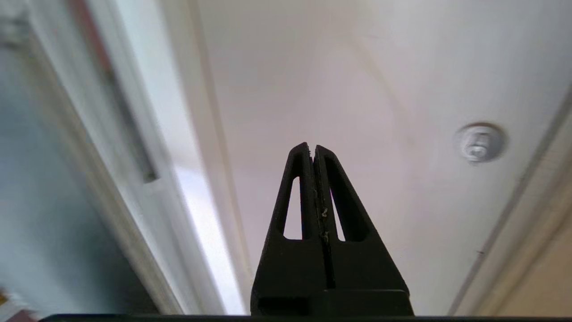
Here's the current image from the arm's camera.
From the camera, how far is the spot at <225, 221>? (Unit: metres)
0.733 m

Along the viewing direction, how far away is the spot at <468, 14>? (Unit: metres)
0.285 m

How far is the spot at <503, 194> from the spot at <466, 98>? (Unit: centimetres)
13.2 cm

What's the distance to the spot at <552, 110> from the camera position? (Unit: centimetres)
28.5 cm

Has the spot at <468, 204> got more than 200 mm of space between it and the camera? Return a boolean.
True

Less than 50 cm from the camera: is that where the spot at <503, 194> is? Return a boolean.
True

